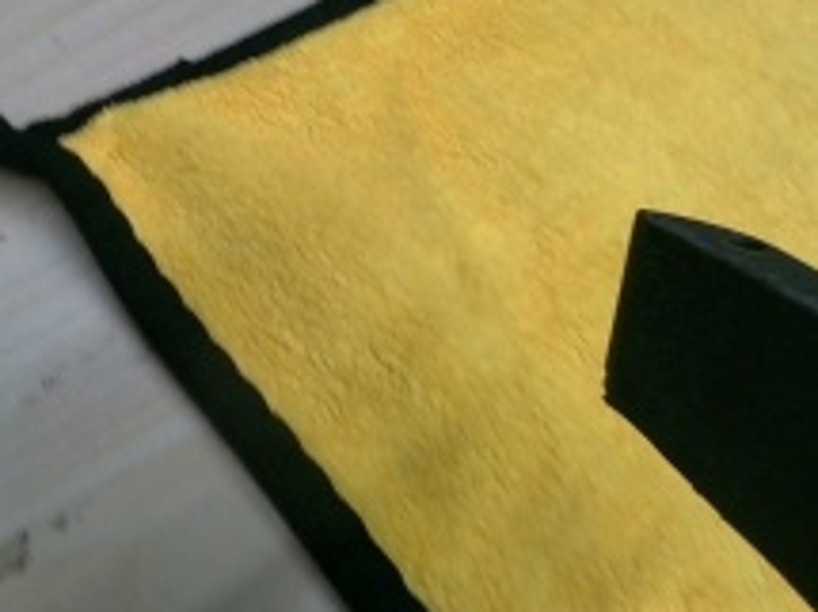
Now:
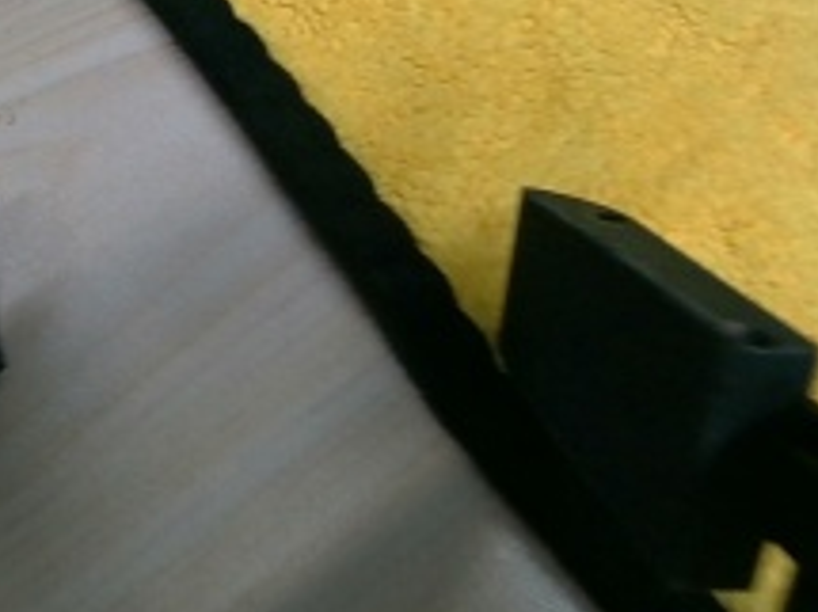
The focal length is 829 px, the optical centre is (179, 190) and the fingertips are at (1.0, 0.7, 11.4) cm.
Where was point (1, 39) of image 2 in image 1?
[63, 434]
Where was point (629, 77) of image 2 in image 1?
[599, 448]
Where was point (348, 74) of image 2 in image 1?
[367, 461]
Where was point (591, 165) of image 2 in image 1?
[579, 543]
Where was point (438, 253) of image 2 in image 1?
out of view
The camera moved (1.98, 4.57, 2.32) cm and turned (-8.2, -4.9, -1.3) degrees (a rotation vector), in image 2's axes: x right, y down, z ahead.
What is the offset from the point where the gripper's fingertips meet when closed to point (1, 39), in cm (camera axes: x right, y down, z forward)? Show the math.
Same point in image 1: (63, 434)
Lens distortion: small
With the camera's turn undone = (63, 434) rotated by (8.2, 4.9, 1.3) degrees = (133, 306)
Disparity in y = 306 − 39 = 267 px
Pixels from centre = 306 − 190 = 116 px
Depth = (focal length × move down − pixels from centre × move ahead) / disparity = (829 × 4.57 − 116 × 2.32) / 267 = (3788.53 − 269.12) / 267 = 3519.41 / 267 = 13.2 cm
Right of the camera = (x − centre x) × depth / focal length = (1 − 179) × 13.2 / 829 = -2.8 cm
Down from the camera = (y − centre y) × depth / focal length = (39 − 190) × 13.2 / 829 = -2.4 cm
Offset = (right, down, depth) − fingertips = (-2.8, -2.4, 13.2) − (1.0, 0.7, 11.4) = (-3.8, -3.1, 1.8) cm
If I closed now, would that point be between the fingertips? no
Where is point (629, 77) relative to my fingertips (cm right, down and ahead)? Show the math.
Same point in image 1: (599, 448)
Lens distortion: small
With the camera's turn undone = (599, 448) rotated by (8.2, 4.9, 1.3) degrees = (671, 342)
Disparity in y = 342 − 77 = 265 px
Pixels from centre = 342 − 190 = 152 px
Depth = (focal length × move down − pixels from centre × move ahead) / disparity = (829 × 4.57 − 152 × 2.32) / 265 = (3788.53 − 352.64) / 265 = 3435.89 / 265 = 13.0 cm
Right of the camera = (x − centre x) × depth / focal length = (629 − 179) × 13.0 / 829 = 7.1 cm
Down from the camera = (y − centre y) × depth / focal length = (77 − 190) × 13.0 / 829 = -1.8 cm
Offset = (right, down, depth) − fingertips = (7.1, -1.8, 13.0) − (1.0, 0.7, 11.4) = (6.1, -2.5, 1.6) cm
If I closed now, would that point be between the fingertips? no
